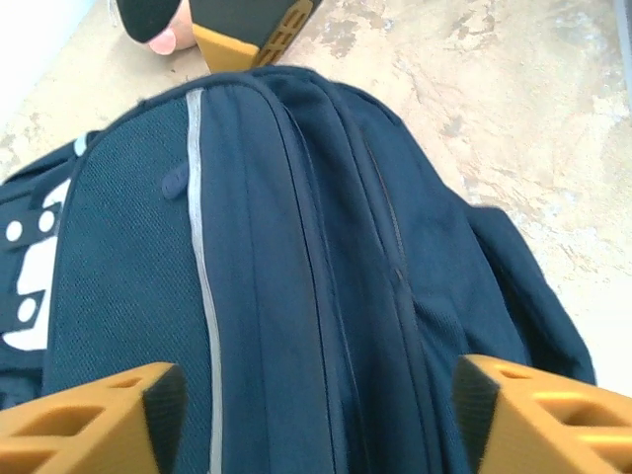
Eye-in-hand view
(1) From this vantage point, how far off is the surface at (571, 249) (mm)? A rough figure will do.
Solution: 244 millimeters
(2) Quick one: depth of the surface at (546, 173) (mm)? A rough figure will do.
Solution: 272 millimeters
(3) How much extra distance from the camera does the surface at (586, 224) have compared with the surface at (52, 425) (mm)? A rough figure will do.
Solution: 178 millimeters
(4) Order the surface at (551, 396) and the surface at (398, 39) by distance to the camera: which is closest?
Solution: The surface at (551, 396)
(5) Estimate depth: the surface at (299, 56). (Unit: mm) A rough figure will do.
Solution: 412 millimeters
